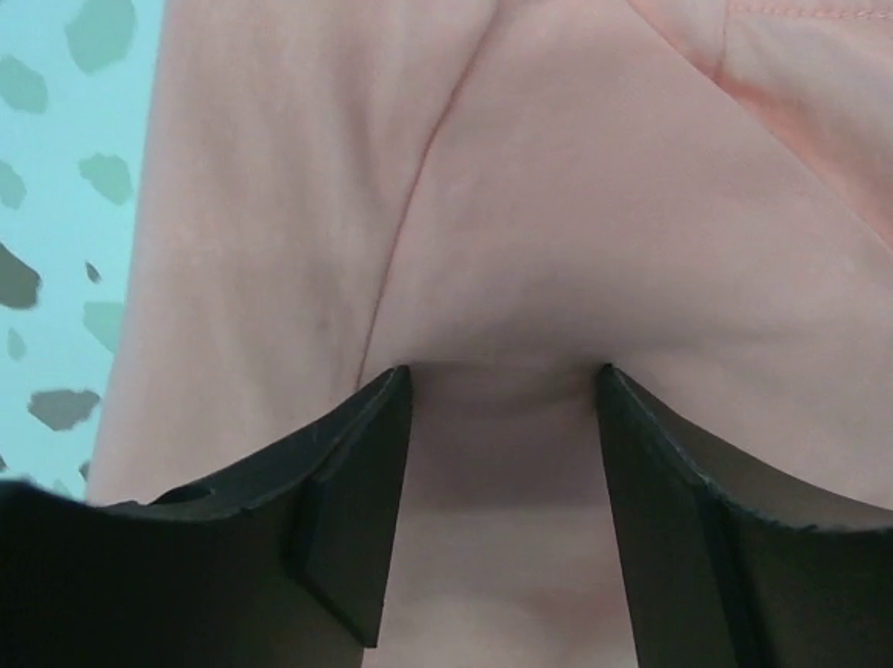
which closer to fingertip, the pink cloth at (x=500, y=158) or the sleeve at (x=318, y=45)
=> the pink cloth
